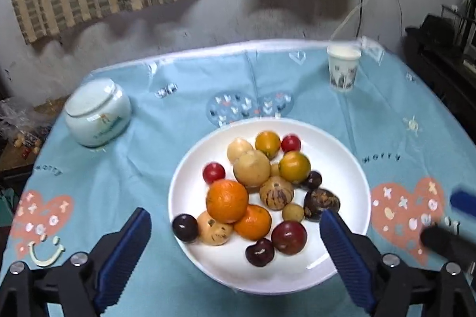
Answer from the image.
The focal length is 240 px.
Of the white plate and the dark brown fruit @ (321, 199), which one is farther from the camera?
dark brown fruit
width of the orange @ (226, 199), in cm? Digits only.
4.2
Need depth of the orange @ (226, 199) from the camera. I need it in cm. Digits only.
23.7
